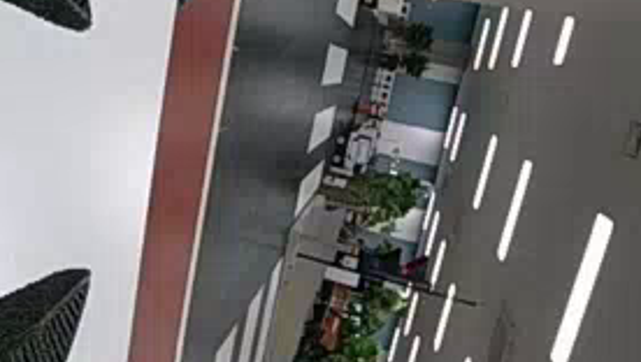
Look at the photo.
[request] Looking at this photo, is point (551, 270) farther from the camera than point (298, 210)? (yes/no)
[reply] no
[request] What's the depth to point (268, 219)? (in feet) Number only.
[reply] 17.8
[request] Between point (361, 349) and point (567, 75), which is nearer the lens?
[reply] point (567, 75)
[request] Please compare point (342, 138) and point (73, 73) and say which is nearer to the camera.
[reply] point (73, 73)
